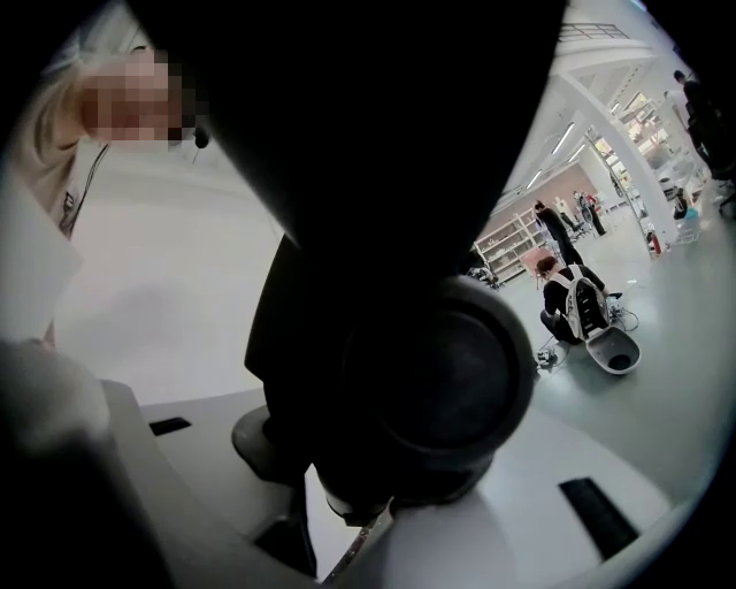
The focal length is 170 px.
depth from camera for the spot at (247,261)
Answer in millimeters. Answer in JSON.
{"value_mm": 896}
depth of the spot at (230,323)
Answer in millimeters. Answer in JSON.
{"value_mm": 672}
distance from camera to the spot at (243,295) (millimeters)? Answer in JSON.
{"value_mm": 789}
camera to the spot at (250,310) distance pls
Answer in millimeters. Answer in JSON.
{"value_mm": 784}
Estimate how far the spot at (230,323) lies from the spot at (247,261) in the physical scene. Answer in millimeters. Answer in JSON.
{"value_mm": 402}
